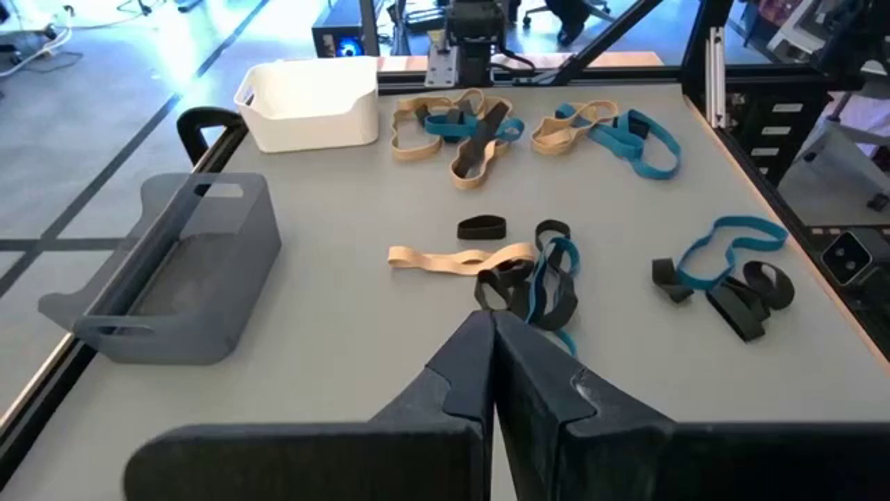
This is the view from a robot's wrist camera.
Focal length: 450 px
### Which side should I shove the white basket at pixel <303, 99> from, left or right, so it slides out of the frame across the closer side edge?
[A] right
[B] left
A

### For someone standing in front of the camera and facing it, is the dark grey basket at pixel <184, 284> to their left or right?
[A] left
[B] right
B

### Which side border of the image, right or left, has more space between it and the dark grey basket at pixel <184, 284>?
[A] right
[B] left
A

